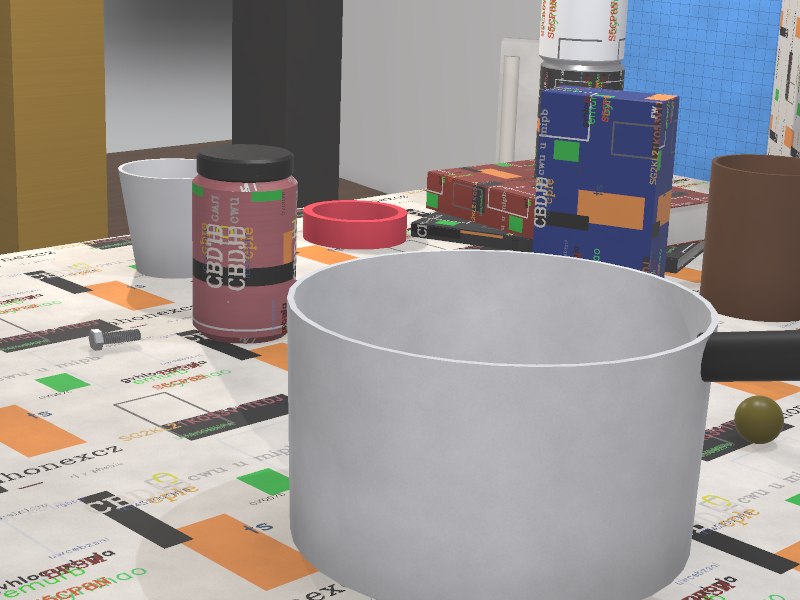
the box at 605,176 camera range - 103.9 cm.
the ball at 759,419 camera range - 83.4 cm.
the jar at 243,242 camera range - 97.4 cm.
